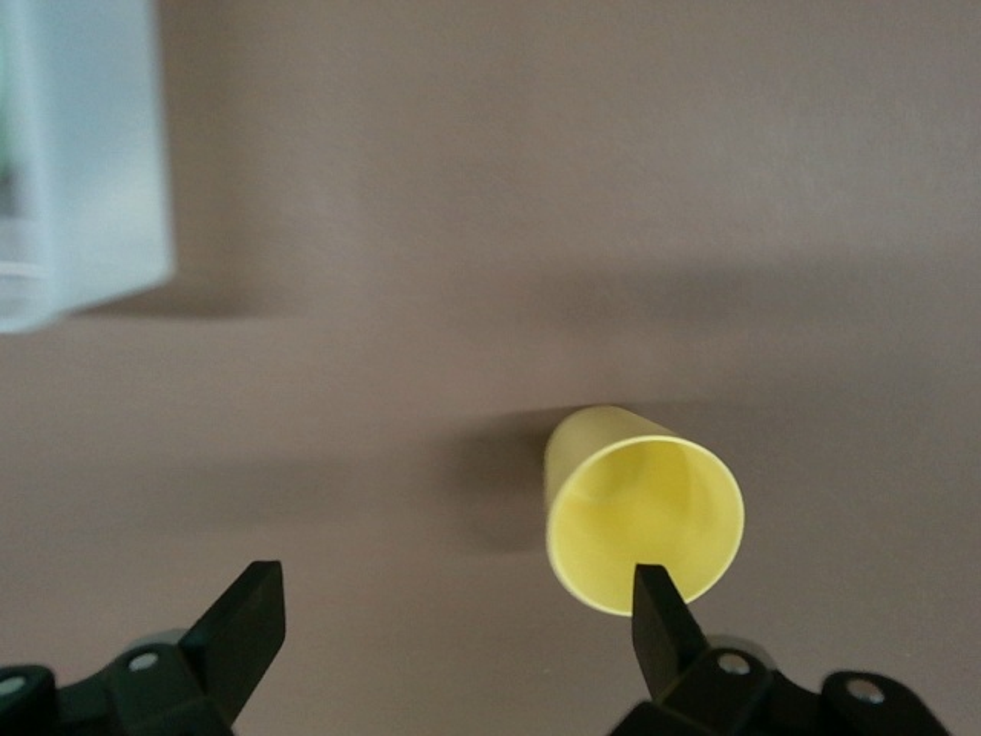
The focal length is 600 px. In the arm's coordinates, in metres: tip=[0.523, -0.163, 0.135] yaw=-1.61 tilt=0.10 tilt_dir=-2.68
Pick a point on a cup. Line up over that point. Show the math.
Cup: at (643, 522)
Going straight down, the gripper lands at: (461, 448)
Offset right in the picture ≈ 0.085 m
Offset up in the picture ≈ -0.029 m
Picture right, in the arm's axes = (cos(yaw), sin(yaw)) = (cos(-1.61), sin(-1.61)) = (-0.039, -0.999)
Picture up, in the arm's axes = (-sin(yaw), cos(yaw)) = (0.999, -0.039)
Move = offset right × picture right + offset up × picture up = 0.085 × (-0.039, -0.999) + (-0.029) × (0.999, -0.039) = (-0.032, -0.084) m
New position = tip + move = (0.523, -0.163) + (-0.032, -0.084) = (0.491, -0.247) m
Distance to move = √((-0.032)² + (-0.084)²) = 0.090 m
Lined up before moving (within 0.02 m)? 0.090 ≥ 0.02, so no
